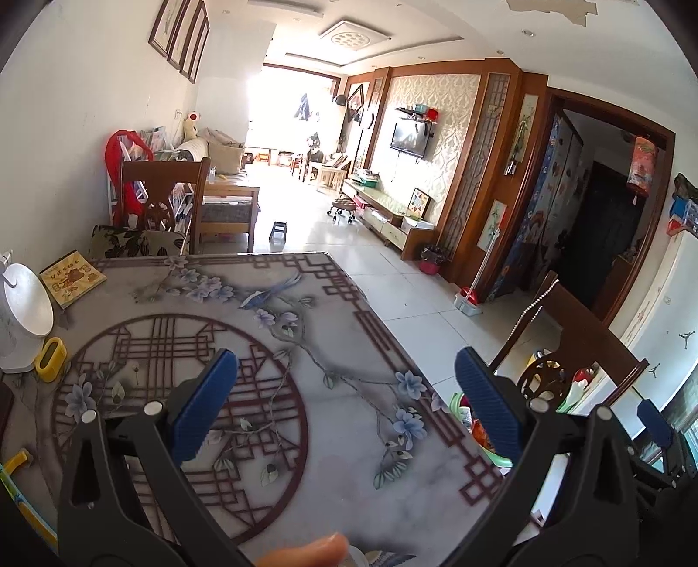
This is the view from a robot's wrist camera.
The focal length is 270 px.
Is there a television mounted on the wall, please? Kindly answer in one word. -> Yes
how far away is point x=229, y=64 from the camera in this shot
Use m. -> 2.42 m
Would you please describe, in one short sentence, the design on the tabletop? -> It has a dark red lattice design with a circle, bluish flowers on branches and a bird.
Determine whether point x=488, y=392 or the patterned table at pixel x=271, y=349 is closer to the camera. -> point x=488, y=392
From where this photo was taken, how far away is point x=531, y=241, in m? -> 2.37 m
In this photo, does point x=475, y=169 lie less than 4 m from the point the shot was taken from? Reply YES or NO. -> YES
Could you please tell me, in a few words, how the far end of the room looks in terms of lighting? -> Very bright and overexposed
